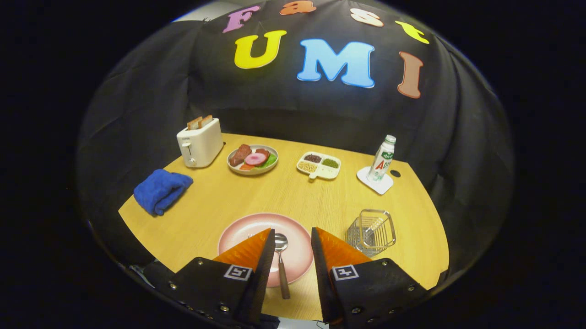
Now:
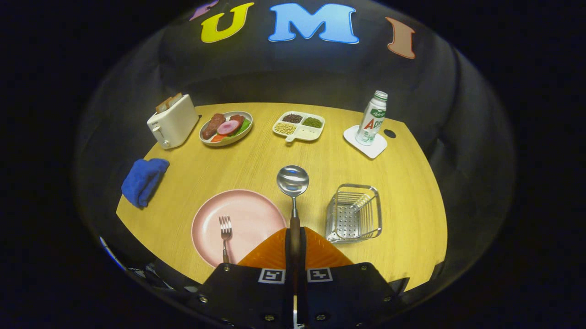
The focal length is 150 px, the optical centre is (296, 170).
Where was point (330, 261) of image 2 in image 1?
on the gripper
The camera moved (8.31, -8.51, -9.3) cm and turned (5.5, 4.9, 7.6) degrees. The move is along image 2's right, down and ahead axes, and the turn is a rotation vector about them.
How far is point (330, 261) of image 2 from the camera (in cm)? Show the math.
In image 1: it moves with the camera, so can't triangulate
Estimated depth ≈ 8.1 cm
